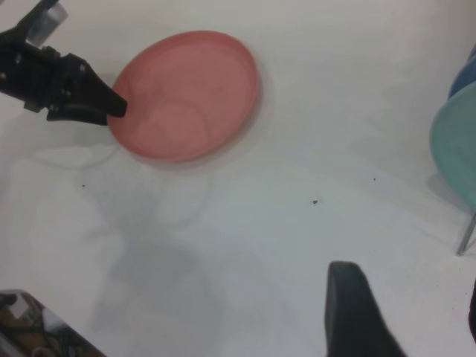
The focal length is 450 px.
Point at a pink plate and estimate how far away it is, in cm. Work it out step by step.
Position in the image: (189, 89)
Opposite edges: (112, 132), (254, 61)
Size in the image = sqrt((254 - 112)**2 + (132 - 61)**2) = 159 px
Real size ~ 20.8 cm
Depth = focal length * real size / size in the image = 450 * 20.8 / 159 = 58.9 cm
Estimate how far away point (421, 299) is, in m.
0.41
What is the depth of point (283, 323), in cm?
43.2
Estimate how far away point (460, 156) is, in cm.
40.4
